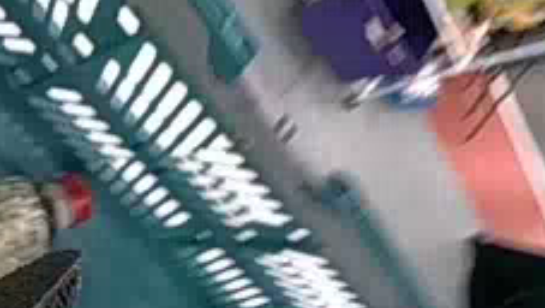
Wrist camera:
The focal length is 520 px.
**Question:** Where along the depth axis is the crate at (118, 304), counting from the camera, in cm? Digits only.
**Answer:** 45.5

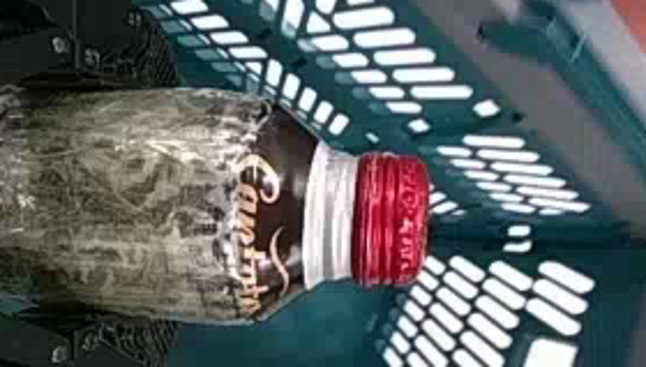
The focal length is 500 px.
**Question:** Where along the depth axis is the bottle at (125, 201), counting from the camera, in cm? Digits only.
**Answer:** 13.3

